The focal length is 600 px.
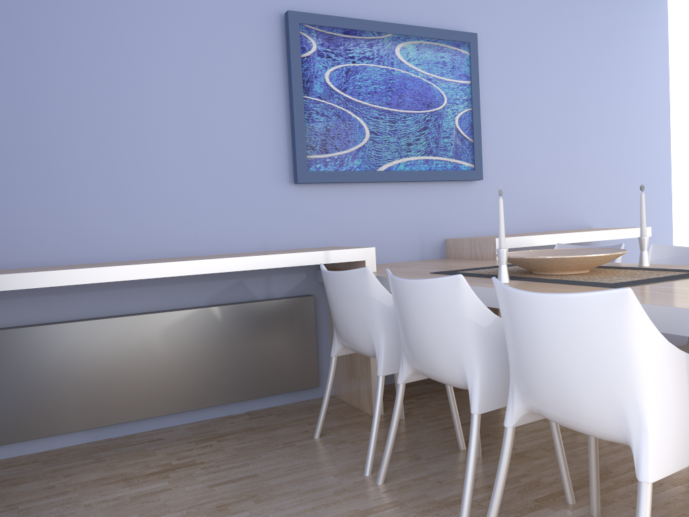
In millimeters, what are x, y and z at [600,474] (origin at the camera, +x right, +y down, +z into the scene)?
(933, 788, 2174)

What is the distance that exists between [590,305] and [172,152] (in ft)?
7.33

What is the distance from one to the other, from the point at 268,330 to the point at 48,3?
72.4 inches

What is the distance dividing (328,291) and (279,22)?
5.14 feet

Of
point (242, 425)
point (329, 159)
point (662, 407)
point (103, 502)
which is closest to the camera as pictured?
point (662, 407)

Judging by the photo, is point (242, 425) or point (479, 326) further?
point (242, 425)

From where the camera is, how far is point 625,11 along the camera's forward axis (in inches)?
172

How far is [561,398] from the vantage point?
4.76 ft

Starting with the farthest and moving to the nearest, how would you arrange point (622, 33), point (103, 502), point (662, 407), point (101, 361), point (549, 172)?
point (622, 33)
point (549, 172)
point (101, 361)
point (103, 502)
point (662, 407)

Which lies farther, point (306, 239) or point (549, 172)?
point (549, 172)

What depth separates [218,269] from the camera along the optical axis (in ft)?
8.53

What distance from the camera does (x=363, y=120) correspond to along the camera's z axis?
3.35 m

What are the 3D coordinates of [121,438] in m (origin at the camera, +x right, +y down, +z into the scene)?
(-1.06, 0.86, 2.84)

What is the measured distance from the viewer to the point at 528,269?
7.82 ft

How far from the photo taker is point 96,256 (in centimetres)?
280

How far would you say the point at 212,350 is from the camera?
9.79 ft

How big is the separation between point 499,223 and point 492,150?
6.06 feet

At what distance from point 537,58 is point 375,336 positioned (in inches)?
103

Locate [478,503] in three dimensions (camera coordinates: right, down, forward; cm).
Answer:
(45, 82, 200)

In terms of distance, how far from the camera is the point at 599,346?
133 centimetres

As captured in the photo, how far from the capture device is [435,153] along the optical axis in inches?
141

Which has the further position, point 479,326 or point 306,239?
point 306,239

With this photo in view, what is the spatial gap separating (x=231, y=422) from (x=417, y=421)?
0.93 metres
